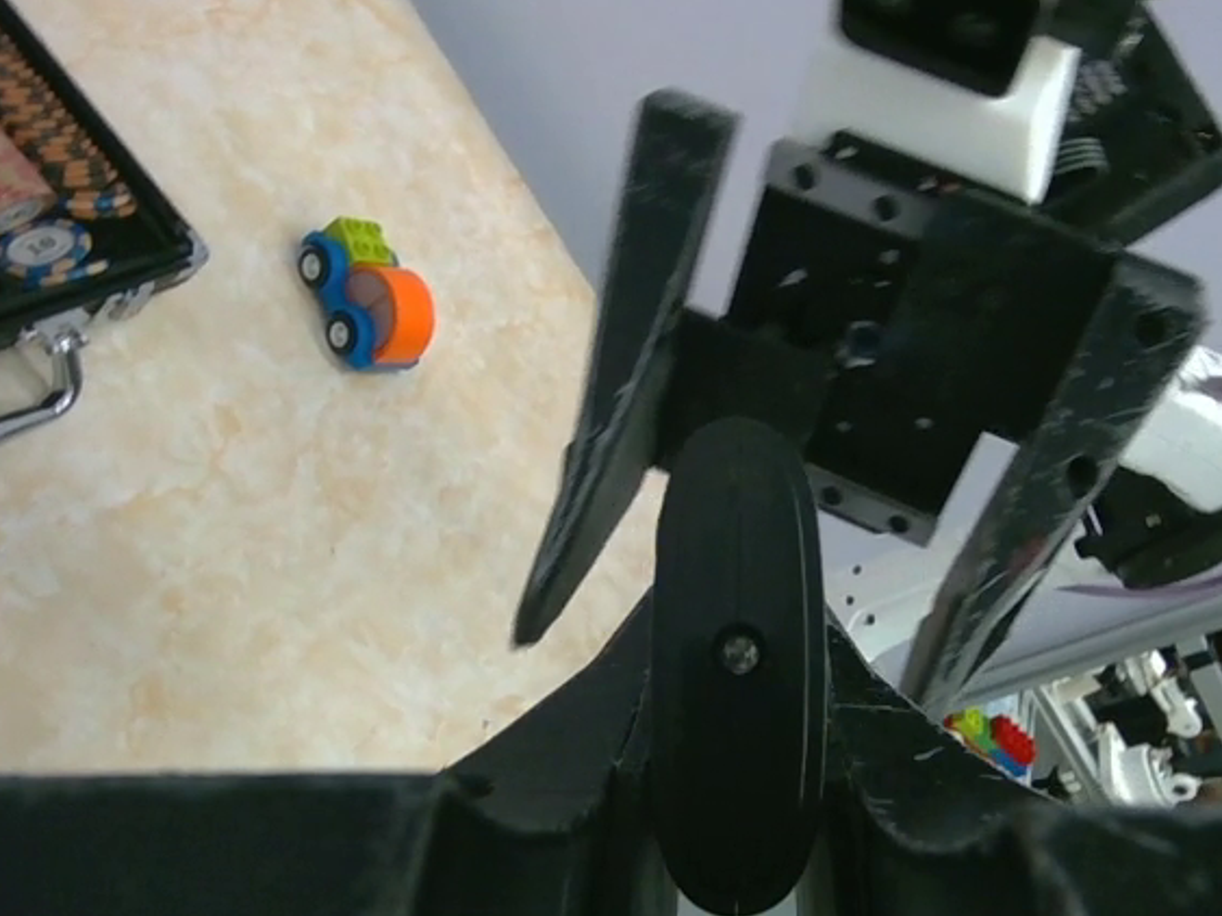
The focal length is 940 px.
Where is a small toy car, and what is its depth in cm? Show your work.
Pixel: (370, 296)
Endpoints: (337, 218), (399, 370)
Span in pixels = √((399 - 337)² + (370 - 218)²) = 164 px
Actual span ≈ 10.4 cm
Distance from the camera = focal length · actual span / span in pixels = 940 · 10.4 / 164 = 59.6 cm
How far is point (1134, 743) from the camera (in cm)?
153.4
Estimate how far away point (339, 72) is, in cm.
71.4
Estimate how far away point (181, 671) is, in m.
0.442
